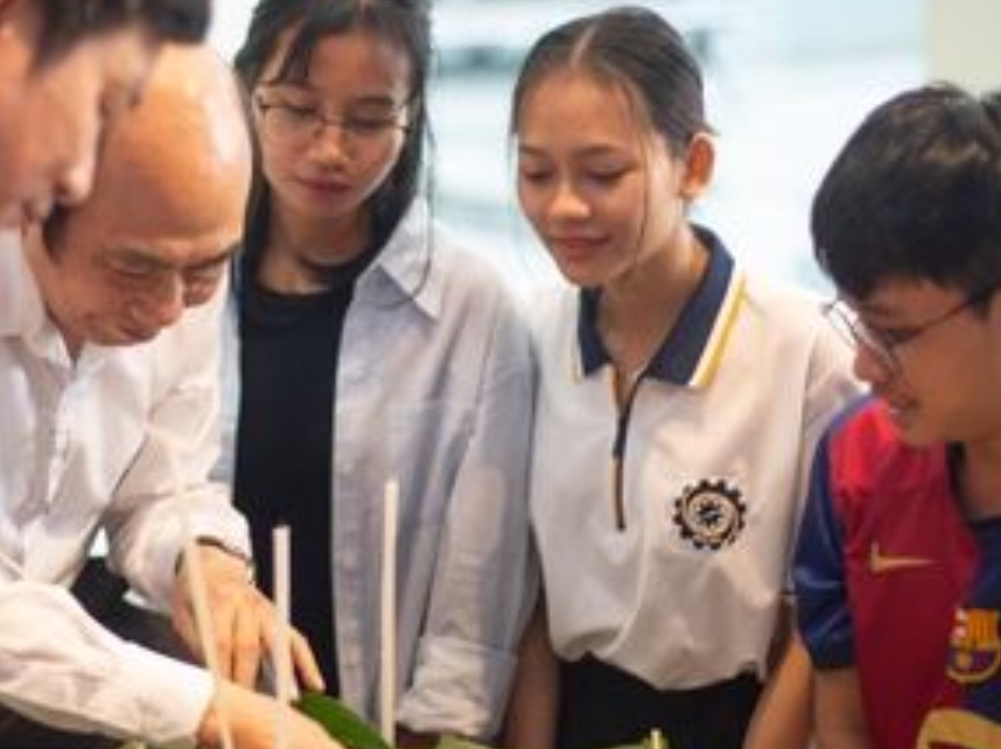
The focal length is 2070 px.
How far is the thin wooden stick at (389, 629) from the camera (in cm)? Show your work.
Edge pixels: (389, 480), (388, 743)
True span ≈ 21.8 cm
Span in the image = √((389 - 388)² + (743 - 480)²) = 263 px
Depth = focal length · true span / span in the image = 2070 · 21.8 / 263 = 171.6 cm
